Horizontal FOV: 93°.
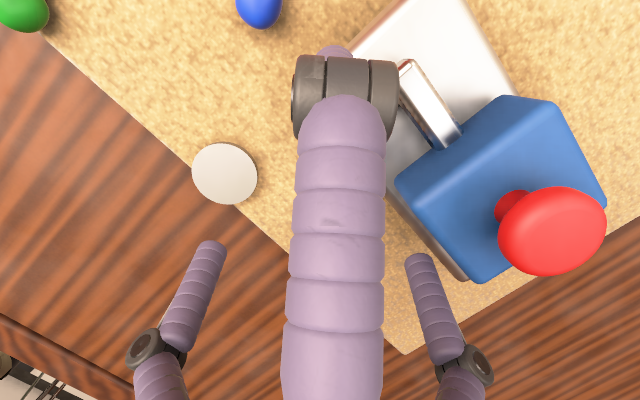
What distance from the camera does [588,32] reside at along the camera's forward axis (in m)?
0.158

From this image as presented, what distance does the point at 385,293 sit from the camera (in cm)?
22.5

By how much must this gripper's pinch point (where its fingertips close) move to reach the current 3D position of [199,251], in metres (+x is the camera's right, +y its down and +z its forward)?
(-0.055, 0.020, 0.006)

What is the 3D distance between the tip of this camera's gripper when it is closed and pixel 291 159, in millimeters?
60

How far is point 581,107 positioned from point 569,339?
0.716 feet

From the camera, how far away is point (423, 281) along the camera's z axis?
13.2 cm

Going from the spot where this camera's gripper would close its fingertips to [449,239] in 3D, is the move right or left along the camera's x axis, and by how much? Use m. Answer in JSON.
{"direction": "right", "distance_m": 0.047}

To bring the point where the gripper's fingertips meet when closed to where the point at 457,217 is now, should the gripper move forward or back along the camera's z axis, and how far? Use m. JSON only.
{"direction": "back", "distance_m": 0.025}

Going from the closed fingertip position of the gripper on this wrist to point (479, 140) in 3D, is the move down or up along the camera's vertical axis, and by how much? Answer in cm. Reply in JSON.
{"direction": "up", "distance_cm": 2.4}

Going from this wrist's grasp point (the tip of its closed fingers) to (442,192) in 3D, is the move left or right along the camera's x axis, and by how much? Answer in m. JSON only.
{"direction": "right", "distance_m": 0.041}

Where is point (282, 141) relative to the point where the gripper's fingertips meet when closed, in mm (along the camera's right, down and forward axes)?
(-22, -38, 45)

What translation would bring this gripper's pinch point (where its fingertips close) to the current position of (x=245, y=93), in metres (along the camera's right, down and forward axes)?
(-0.041, -0.062, 0.034)

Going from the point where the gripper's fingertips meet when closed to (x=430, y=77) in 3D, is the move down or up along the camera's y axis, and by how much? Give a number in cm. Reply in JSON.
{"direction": "up", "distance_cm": 5.1}

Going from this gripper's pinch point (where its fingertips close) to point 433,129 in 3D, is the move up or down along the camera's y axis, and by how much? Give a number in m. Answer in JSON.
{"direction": "up", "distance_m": 0.030}

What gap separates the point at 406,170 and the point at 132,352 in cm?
12.1

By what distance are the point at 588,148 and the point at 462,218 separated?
0.143 meters

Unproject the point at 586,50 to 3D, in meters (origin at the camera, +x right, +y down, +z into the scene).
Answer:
(0.143, -0.080, 0.162)

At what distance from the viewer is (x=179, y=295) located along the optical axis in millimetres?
119

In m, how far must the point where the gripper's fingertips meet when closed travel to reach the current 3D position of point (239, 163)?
0.069

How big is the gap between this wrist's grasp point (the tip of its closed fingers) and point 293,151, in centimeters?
6.0
